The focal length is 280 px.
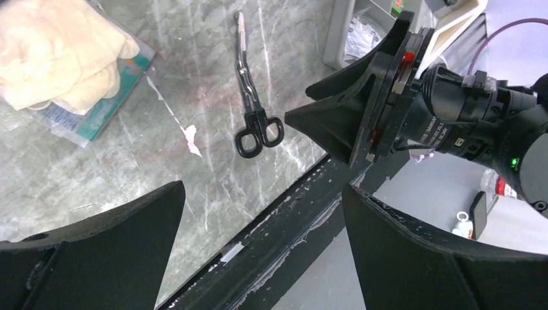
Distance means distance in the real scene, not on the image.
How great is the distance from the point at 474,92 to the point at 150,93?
9.81 inches

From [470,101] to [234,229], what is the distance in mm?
252

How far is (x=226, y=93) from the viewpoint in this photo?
0.929ft

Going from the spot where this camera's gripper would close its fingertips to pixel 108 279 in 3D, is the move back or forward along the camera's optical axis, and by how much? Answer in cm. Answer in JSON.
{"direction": "back", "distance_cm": 6.7}

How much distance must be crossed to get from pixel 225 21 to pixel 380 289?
0.261 metres

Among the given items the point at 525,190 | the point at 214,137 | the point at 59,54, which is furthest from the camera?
the point at 214,137

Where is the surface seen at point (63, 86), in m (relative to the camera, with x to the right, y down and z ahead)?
(-0.153, -0.051, 0.201)

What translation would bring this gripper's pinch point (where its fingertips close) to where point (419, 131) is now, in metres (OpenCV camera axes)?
(0.115, -0.036, 0.056)

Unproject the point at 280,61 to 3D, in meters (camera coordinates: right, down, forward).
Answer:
(0.008, -0.107, 0.313)

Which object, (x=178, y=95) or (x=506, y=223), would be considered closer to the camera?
(x=178, y=95)

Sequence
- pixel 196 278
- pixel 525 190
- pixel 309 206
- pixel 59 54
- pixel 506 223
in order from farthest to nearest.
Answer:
pixel 506 223 > pixel 309 206 > pixel 196 278 > pixel 59 54 > pixel 525 190

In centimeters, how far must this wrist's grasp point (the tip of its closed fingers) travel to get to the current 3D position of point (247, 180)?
17.0

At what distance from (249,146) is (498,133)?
0.712 feet

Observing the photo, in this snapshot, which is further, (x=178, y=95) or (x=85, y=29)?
(x=178, y=95)

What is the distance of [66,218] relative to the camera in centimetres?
22.4

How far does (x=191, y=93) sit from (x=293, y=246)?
23.4cm

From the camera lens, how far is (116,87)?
8.76 inches

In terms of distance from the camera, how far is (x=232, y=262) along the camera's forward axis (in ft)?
1.071

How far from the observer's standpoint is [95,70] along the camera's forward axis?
0.688ft

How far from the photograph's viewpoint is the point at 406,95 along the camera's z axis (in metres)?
0.181

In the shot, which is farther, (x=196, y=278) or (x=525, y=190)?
(x=196, y=278)

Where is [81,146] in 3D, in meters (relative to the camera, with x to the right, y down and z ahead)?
(-0.151, -0.008, 0.218)

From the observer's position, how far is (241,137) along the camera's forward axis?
0.983 feet

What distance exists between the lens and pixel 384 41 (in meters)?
0.226

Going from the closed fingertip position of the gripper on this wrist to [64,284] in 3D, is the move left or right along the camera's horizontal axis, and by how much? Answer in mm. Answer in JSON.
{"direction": "left", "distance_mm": 43}

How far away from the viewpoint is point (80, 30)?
0.653 ft

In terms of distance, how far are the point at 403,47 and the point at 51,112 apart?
25.6cm
